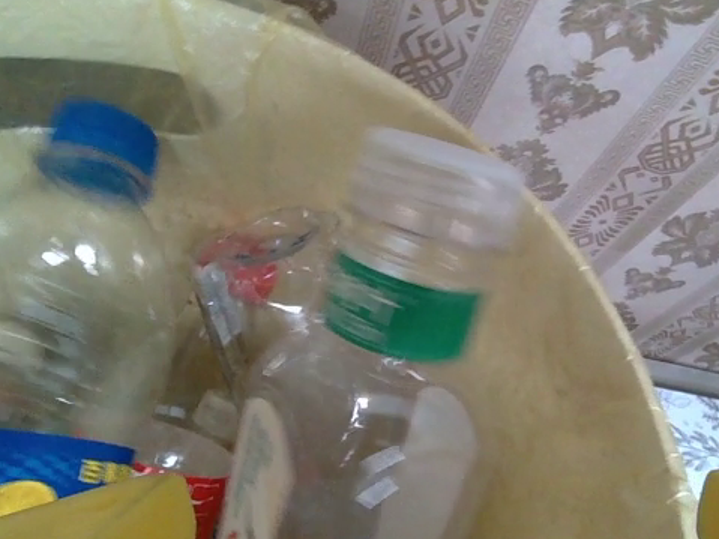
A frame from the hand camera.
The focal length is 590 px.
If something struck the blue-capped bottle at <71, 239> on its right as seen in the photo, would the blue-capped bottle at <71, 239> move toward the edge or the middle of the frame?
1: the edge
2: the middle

1

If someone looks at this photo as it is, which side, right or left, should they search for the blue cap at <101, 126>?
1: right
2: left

2

